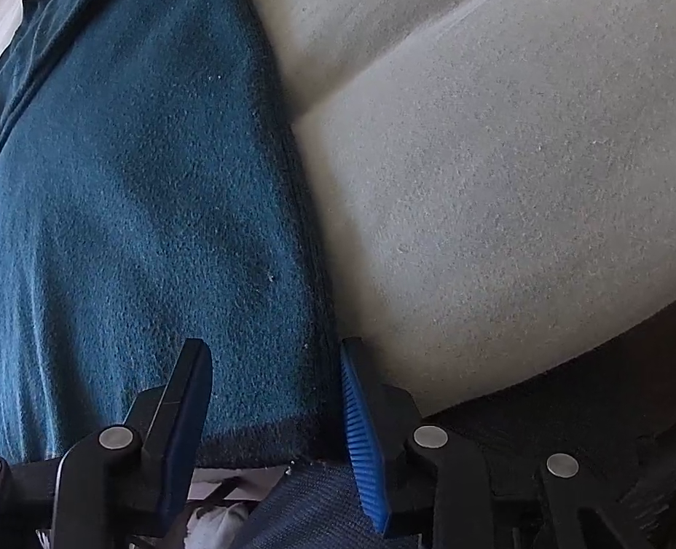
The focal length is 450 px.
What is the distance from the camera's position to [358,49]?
0.177 metres

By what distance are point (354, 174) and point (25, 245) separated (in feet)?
0.972

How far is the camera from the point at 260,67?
0.192 meters

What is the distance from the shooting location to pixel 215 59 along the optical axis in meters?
0.212

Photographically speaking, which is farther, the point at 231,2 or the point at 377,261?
the point at 231,2

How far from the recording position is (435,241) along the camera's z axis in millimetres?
147

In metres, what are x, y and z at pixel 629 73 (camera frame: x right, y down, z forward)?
(0.095, -0.059, 0.111)

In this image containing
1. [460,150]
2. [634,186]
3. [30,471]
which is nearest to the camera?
[30,471]

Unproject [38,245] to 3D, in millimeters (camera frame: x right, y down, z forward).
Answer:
(-228, -19, 293)

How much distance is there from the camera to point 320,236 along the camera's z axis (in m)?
0.171

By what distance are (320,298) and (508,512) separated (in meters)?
0.100

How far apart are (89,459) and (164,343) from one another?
0.457 ft

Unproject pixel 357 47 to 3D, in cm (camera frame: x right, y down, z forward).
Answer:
(1.1, -9.6, 17.7)

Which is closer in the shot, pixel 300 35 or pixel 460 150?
pixel 460 150

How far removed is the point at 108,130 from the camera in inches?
10.17

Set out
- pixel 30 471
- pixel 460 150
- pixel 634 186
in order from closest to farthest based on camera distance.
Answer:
pixel 30 471, pixel 634 186, pixel 460 150

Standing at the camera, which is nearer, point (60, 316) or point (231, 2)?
point (231, 2)

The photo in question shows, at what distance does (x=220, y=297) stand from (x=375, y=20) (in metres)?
0.136

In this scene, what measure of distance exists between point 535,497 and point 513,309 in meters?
0.070

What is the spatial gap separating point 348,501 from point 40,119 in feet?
1.305

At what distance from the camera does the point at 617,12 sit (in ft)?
0.370

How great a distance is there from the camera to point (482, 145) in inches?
5.56

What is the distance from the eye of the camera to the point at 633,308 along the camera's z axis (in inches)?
4.42
